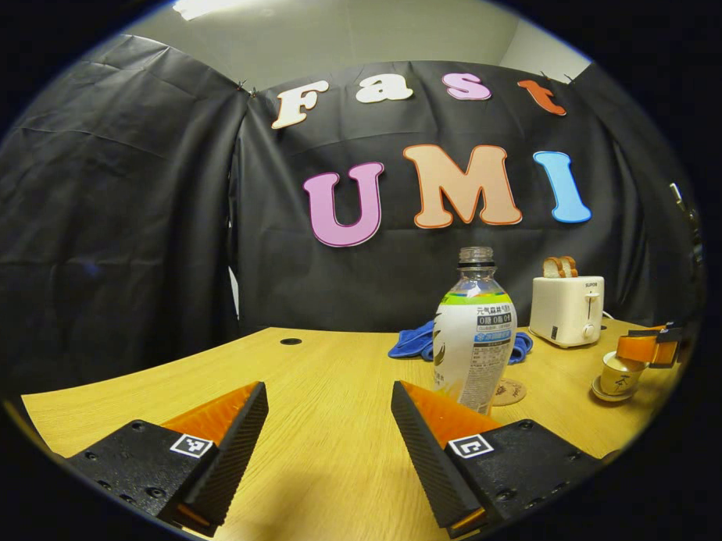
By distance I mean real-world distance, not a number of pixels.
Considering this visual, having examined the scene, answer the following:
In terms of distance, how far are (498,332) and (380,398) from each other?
25.0 centimetres

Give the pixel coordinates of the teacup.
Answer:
[613,375]

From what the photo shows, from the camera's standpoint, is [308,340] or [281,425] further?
[308,340]

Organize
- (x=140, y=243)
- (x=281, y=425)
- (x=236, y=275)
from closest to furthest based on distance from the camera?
1. (x=281, y=425)
2. (x=140, y=243)
3. (x=236, y=275)

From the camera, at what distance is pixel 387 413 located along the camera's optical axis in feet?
0.898

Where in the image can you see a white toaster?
[567, 310]

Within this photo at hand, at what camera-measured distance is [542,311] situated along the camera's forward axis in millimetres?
526

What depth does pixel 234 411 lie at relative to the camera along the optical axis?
0.093 meters

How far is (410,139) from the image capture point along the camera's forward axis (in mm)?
777

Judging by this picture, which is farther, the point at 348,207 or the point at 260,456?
the point at 348,207

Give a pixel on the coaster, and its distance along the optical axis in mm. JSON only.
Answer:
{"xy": [509, 393], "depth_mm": 276}

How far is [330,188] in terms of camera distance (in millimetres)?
886

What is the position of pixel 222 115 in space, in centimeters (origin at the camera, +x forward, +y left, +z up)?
(80.2, 60.1, 81.5)

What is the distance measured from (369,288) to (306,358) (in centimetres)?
39.9

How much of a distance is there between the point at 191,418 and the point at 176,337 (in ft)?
2.520

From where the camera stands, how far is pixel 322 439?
215 mm

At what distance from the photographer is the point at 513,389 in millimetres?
285

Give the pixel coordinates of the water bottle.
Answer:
[475,330]

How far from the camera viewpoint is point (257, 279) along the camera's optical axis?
2.829 ft

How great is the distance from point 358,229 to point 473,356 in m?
0.745

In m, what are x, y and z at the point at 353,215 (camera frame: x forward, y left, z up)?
(0.865, 0.024, 0.219)

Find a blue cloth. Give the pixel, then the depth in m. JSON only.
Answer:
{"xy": [414, 343], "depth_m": 0.509}
